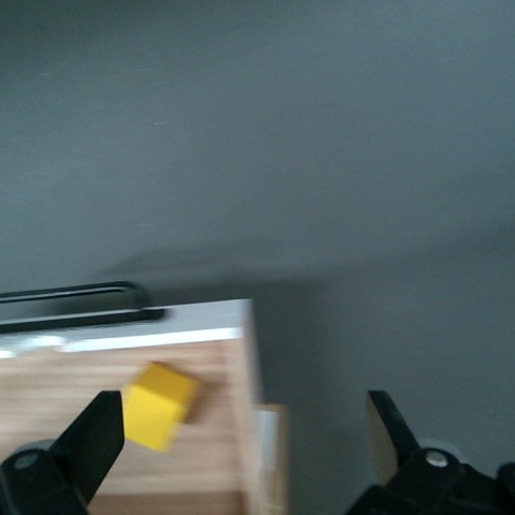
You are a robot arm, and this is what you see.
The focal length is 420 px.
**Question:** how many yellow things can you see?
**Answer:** just one

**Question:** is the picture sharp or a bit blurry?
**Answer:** a bit blurry

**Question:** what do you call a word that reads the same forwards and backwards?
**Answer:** it's called a palindrome.

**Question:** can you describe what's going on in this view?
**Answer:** a gripper with two black fingers is reaching over an open wooden drawer or box with a yellow block inside. there's a black handle along its pale front edge. the rest of the view is a plain grey surface.

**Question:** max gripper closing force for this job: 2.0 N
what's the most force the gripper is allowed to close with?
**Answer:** the gripper can close with at most 2.0 N.

**Question:** What lateral offset separates the block at (159, 403) from the gripper's fingertips (centimeters)? A rough figure will do. Number only. Use signs: + is right.
**Answer:** -8

